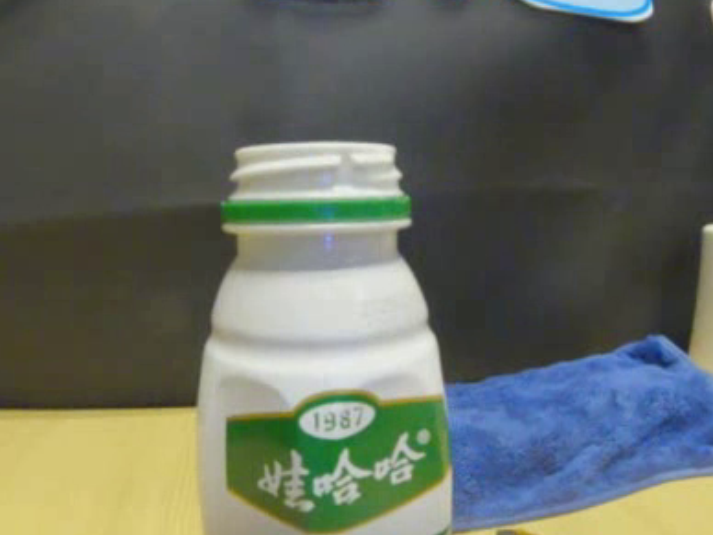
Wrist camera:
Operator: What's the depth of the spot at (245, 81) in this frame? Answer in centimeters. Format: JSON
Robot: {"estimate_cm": 42.2}
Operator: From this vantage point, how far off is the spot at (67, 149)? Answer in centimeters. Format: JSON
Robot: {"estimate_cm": 40.3}
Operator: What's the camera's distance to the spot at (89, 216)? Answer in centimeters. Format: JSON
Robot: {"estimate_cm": 41.8}
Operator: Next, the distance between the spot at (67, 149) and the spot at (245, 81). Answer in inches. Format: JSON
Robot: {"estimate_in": 5.8}
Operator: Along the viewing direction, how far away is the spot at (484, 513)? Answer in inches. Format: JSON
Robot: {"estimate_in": 12.1}
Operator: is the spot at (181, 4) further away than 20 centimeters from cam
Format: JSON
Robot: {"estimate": true}
